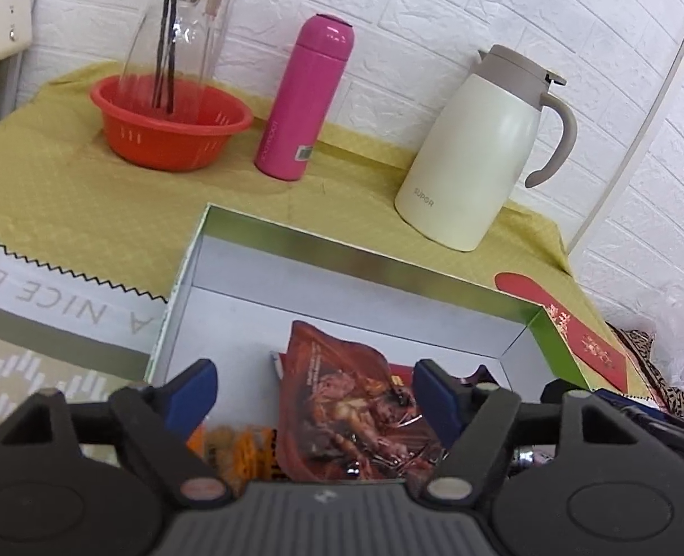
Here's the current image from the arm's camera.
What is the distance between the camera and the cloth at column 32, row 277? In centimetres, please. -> 22.8
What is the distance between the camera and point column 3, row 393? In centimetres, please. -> 16.4
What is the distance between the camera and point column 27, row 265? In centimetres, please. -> 23.2
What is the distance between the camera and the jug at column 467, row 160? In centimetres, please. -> 47.8
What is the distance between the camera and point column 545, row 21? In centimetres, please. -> 46.8
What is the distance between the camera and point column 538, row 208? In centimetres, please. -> 65.9
